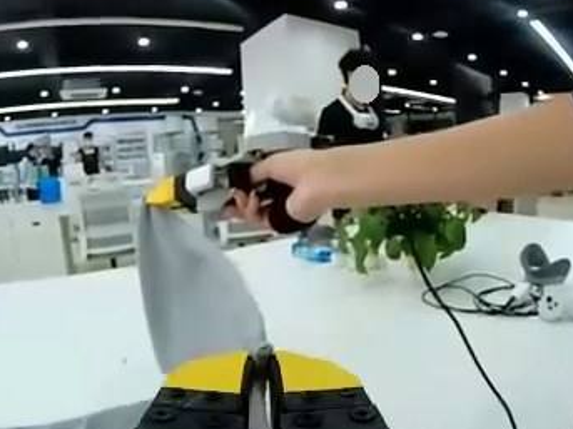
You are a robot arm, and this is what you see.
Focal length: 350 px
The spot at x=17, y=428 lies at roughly 0.32 meters from the camera.
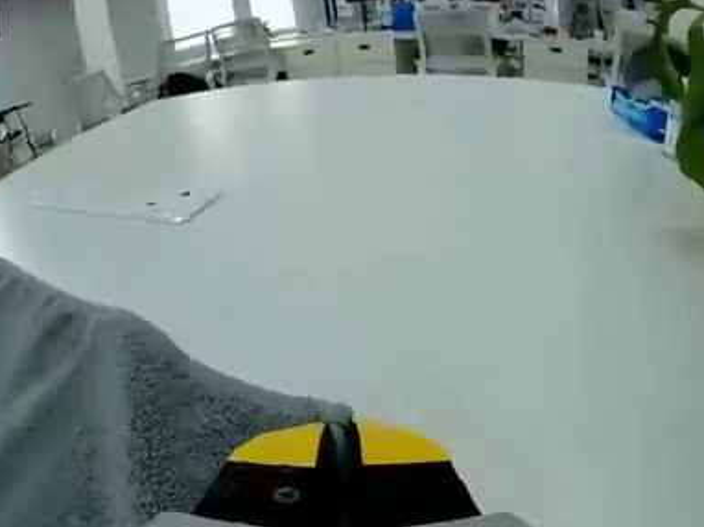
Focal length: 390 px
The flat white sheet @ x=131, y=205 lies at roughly 0.30 meters from the camera.
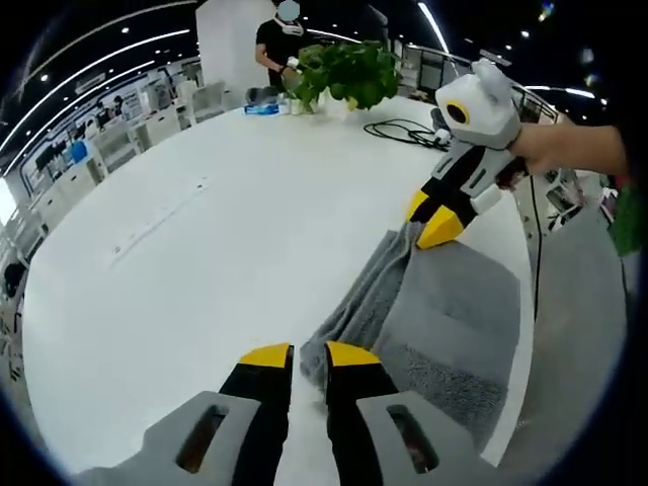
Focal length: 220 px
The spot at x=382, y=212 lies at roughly 0.30 meters from the camera.
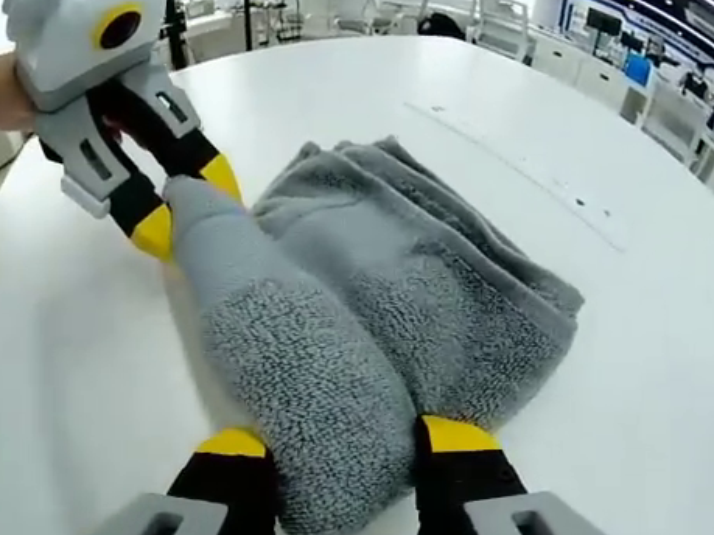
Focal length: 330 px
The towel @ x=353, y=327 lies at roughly 0.12 meters from the camera.
